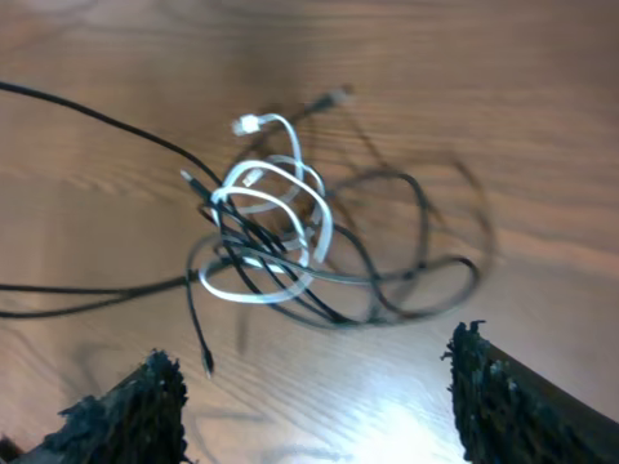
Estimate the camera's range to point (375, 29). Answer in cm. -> Its depth is about 37.1 centimeters.
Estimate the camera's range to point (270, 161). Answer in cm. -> Its depth is about 41.2 centimeters.
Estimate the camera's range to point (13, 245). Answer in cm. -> Its depth is about 64.4 centimeters.
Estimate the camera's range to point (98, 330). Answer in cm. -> Its depth is about 51.9 centimeters.
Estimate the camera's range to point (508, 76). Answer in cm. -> Its depth is about 31.3 centimeters.
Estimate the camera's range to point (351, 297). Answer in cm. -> Its depth is about 35.7 centimeters.
